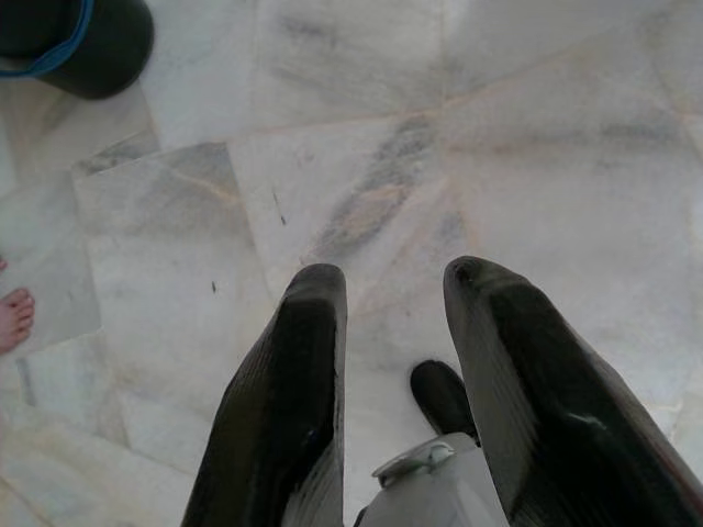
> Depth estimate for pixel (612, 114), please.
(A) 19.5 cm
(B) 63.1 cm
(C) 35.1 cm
B
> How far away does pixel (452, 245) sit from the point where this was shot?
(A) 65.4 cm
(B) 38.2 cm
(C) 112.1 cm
A
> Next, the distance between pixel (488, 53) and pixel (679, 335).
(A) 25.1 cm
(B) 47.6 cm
B
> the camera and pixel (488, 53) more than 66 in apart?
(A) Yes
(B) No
B
